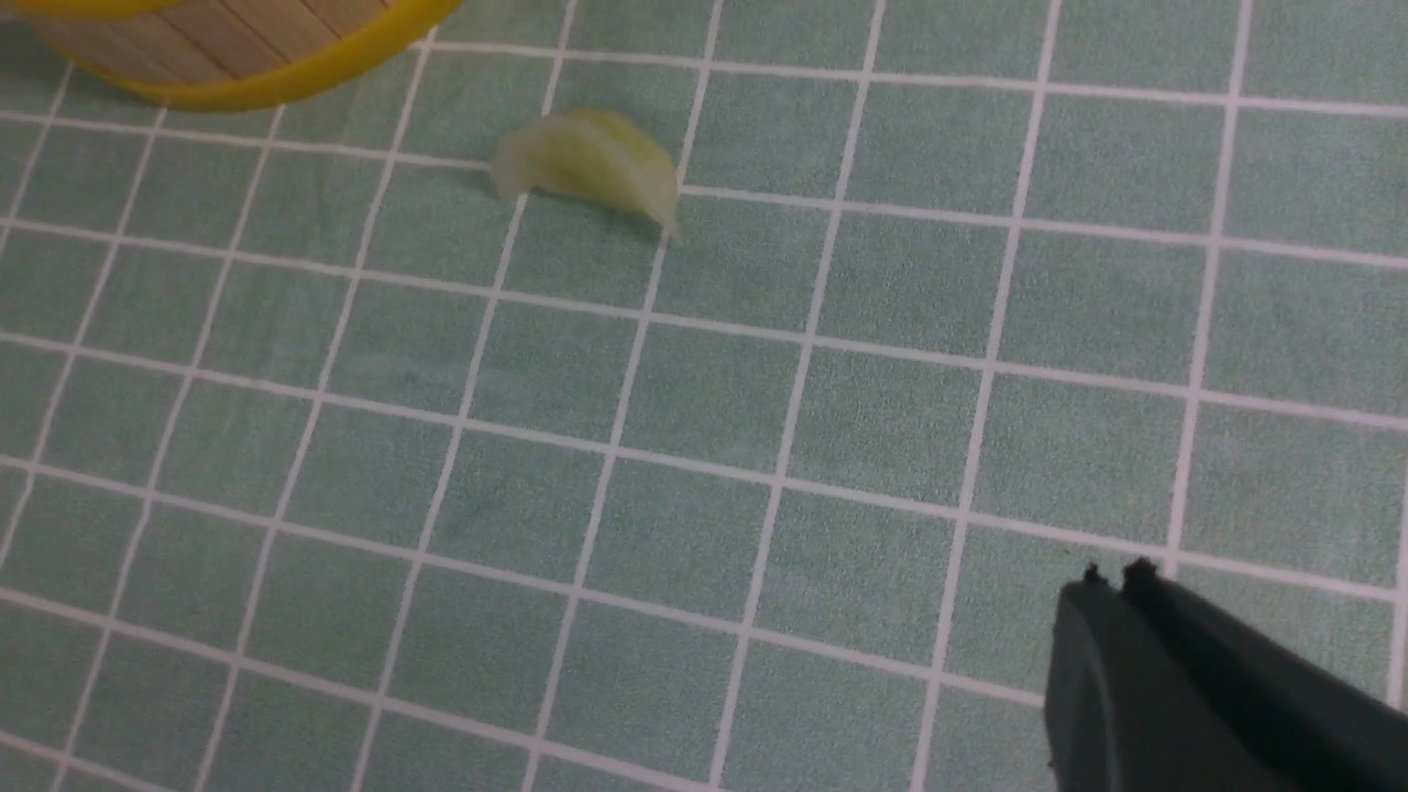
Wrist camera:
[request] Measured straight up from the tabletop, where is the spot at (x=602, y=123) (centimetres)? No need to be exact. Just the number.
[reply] 2
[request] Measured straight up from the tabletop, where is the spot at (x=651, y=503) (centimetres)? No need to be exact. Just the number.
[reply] 0
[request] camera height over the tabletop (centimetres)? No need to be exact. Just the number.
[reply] 26
